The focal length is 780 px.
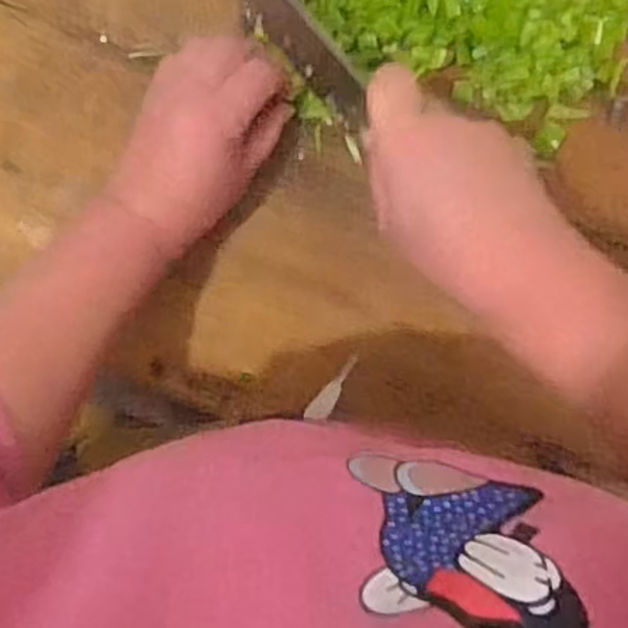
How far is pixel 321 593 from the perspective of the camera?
0.233 meters

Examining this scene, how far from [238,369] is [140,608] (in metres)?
0.268

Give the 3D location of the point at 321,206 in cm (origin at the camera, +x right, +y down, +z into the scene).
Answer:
(0.4, -6.7, 48.5)

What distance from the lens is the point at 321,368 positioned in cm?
49.3

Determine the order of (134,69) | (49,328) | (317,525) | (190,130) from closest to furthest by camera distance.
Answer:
(317,525), (49,328), (190,130), (134,69)

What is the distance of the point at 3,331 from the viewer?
347mm

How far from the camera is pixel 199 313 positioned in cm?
48.2

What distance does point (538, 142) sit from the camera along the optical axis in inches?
19.40

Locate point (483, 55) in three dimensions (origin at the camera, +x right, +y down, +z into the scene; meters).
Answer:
(0.101, -0.155, 0.469)

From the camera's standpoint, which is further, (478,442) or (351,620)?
(478,442)

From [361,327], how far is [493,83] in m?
0.168

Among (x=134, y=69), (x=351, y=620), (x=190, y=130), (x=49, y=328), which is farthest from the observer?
(x=134, y=69)

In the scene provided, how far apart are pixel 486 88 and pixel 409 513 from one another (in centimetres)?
29.7

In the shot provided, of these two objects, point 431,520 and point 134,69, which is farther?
point 134,69

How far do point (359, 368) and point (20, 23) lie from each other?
295 mm

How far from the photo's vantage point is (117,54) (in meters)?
0.449

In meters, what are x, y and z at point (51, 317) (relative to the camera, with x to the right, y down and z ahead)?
(-0.124, 0.002, 0.361)

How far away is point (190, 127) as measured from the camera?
1.298 feet

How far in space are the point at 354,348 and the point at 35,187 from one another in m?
0.218

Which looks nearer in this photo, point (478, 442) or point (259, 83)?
point (259, 83)

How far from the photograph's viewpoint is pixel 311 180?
1.584 ft

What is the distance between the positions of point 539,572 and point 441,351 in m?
0.255

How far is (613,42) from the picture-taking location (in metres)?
0.478
